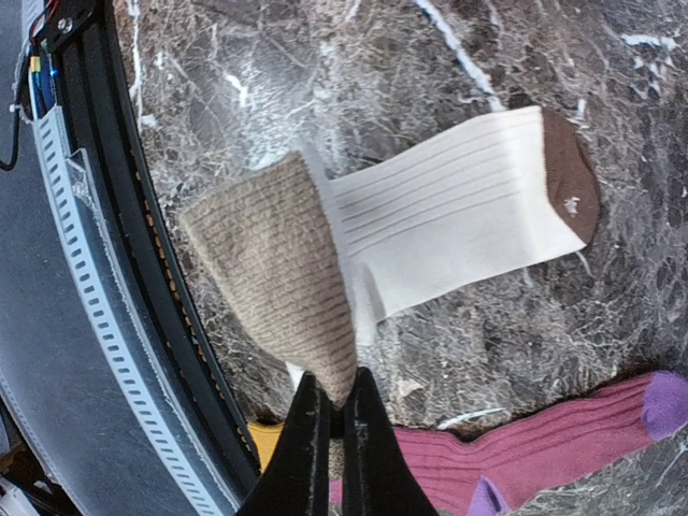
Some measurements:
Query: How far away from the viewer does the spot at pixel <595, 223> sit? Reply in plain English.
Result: The distance between the lens and the spot at pixel <595, 223> is 15.1cm.
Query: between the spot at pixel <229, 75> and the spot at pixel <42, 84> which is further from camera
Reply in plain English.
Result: When the spot at pixel <229, 75> and the spot at pixel <42, 84> are compared by camera distance, the farther is the spot at pixel <42, 84>.
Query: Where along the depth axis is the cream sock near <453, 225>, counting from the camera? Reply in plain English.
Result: The distance from the camera to the cream sock near <453, 225> is 17.8cm.
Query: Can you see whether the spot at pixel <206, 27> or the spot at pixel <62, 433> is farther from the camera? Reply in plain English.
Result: Looking at the spot at pixel <206, 27> and the spot at pixel <62, 433>, the one further back is the spot at pixel <62, 433>.
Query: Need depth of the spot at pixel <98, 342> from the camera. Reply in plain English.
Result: The estimated depth of the spot at pixel <98, 342> from the camera is 27.7cm.
